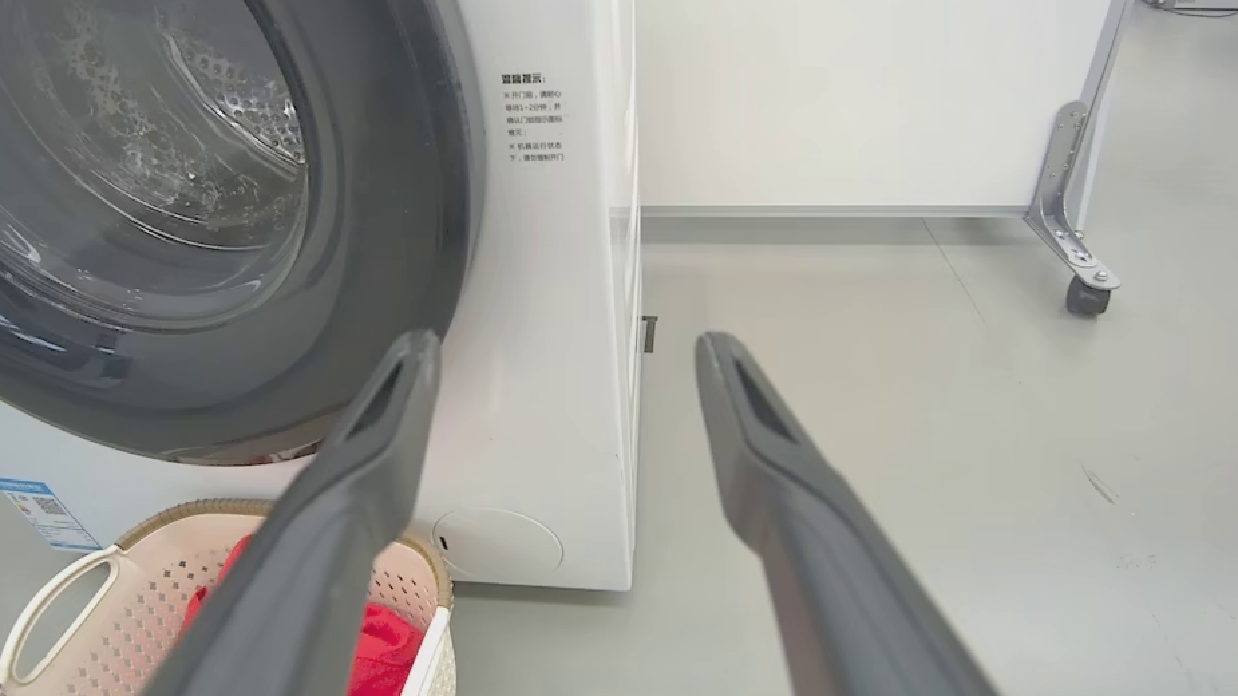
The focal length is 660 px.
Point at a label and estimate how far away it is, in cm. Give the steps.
Location: (533, 102)
Endpoints: (533, 72), (533, 165)
Span in the image = 165 - 72 = 93 px
Physical span: about 4.5 cm
Depth = focal length * physical span / span in the image = 660 * 4.5 / 93 = 31.9 cm
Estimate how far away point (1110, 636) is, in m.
0.512
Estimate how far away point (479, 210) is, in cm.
34.7
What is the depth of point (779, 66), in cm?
89.0
